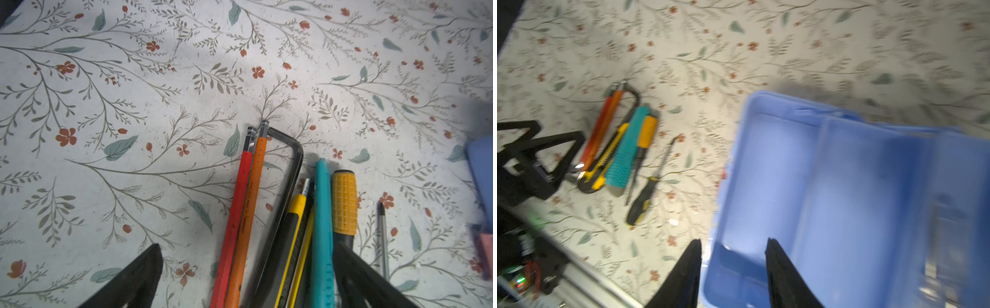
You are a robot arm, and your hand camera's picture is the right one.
fingertip-to-tray near column 777, row 173 lateral offset (centimeters; count right as positive) = 7.3
the tray near column 777, row 173 forward distance from tips along the gripper's pointing direction (centimeters) = 17.5
